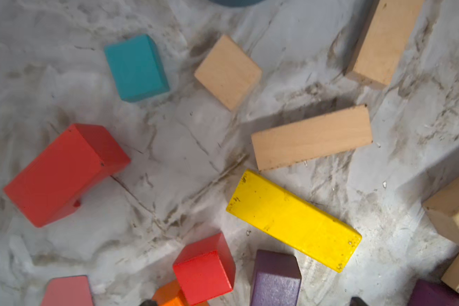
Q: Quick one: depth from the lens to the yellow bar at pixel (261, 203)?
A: About 15.3 cm.
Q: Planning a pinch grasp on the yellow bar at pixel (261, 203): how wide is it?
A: That'd be about 2.9 cm.
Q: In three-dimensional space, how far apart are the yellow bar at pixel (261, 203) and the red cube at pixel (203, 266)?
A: Somewhere around 5.2 cm.
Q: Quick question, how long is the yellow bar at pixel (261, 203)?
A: It comes to about 8.8 cm.
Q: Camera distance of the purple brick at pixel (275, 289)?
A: 14.9 cm.
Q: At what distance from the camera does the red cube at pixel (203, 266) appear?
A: 14.7 cm from the camera.
